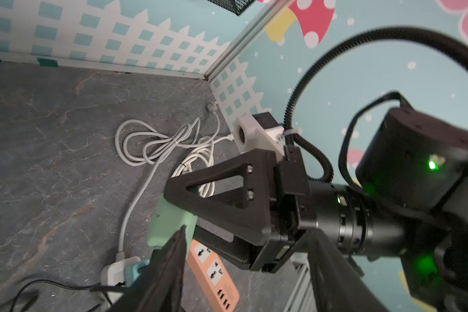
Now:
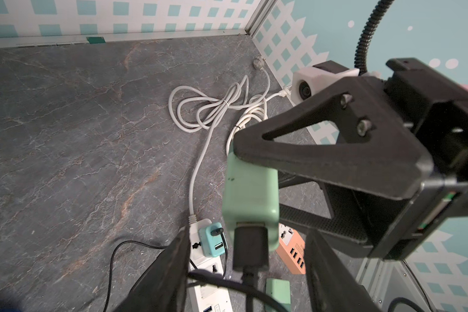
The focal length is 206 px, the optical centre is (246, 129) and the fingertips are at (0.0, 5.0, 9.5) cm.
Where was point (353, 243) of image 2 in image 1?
[238, 261]
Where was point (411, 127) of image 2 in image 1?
[275, 201]
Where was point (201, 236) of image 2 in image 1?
[126, 275]
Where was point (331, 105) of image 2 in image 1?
[241, 169]
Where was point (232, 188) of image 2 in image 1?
[156, 224]
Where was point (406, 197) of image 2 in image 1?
[260, 244]
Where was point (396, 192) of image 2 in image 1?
[255, 241]
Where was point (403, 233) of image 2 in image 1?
[266, 260]
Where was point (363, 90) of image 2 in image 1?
[260, 165]
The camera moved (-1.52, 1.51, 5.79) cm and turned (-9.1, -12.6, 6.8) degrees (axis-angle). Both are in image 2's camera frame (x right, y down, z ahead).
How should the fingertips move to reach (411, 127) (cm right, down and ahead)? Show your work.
Match in image 1: (275, 201)
Lens distortion: small
With the camera's turn undone = (275, 201) rotated by (9.1, 12.6, -6.8) degrees = (328, 162)
Disparity in x = 328 - 411 = -83 px
Pixels from centre = 328 - 246 = 82 px
Depth = (focal length · move right - pixels from centre · move ahead) / disparity = (206 · (-1.52) - 82 · 5.79) / (-83) = (-313.12 - 474.78) / (-83) = -787.9 / (-83) = 9.5 cm
Right of the camera = (x - centre x) · depth / focal length = (411 - 246) · 9.5 / 206 = 7.6 cm
Down from the camera = (y - centre y) · depth / focal length = (127 - 129) · 9.5 / 206 = -0.1 cm
From the fingertips = (right, down, depth) - fingertips = (7.6, -0.1, 9.5) - (0.0, 5.0, 9.5) = (7.6, -5.1, 0.0) cm
Would the fingertips close on that exact spot? no
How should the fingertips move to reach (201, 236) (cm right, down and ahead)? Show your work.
Match in image 1: (126, 275)
Lens distortion: small
With the camera's turn undone = (126, 275) rotated by (9.1, 12.6, -6.8) degrees = (201, 229)
Disparity in y = 229 - 236 = -7 px, too small to triangulate
Depth by eye ≈ 31.6 cm
Right of the camera ≈ -7.0 cm
Down from the camera ≈ 15.5 cm
From the fingertips = (right, down, depth) - fingertips = (-7.0, 15.5, 31.6) - (0.0, 5.0, 9.5) = (-7.0, 10.5, 22.1) cm
Would the fingertips close on that exact spot? no
